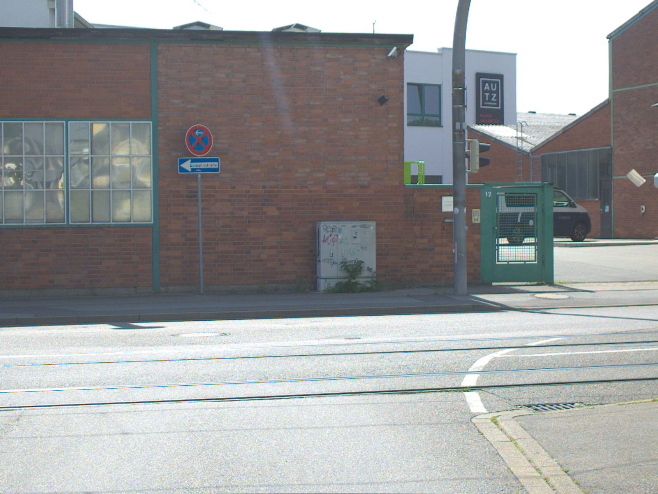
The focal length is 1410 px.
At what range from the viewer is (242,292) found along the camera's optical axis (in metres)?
25.9

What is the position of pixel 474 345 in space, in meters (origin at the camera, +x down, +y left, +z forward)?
(1.05, -1.57, 15.19)

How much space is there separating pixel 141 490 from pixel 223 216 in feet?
66.3

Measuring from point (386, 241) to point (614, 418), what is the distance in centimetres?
1836

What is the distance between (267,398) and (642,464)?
12.7 ft

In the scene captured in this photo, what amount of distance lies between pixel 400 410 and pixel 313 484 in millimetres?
2785

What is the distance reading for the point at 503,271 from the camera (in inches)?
1135

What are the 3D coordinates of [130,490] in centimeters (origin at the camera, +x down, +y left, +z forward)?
(126, 103, 733)

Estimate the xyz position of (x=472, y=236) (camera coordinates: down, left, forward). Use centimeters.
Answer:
(-20, -274, 2686)

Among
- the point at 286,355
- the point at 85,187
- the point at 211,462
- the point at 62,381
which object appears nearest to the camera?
the point at 211,462

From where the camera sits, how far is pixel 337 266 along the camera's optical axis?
27568mm

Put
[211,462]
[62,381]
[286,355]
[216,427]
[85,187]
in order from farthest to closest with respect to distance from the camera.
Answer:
[85,187]
[286,355]
[62,381]
[216,427]
[211,462]

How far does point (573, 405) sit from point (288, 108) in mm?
17749

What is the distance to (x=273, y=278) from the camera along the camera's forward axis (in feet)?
90.8

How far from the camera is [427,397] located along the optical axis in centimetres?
1094

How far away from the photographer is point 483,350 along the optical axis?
14549mm

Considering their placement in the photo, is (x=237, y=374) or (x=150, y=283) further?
(x=150, y=283)

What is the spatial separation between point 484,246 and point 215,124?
238 inches

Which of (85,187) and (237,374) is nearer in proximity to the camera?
(237,374)

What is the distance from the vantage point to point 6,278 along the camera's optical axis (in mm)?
26617

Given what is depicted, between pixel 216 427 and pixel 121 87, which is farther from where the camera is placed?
pixel 121 87

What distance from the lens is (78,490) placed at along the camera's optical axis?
732cm

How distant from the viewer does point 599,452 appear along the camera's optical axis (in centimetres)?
839
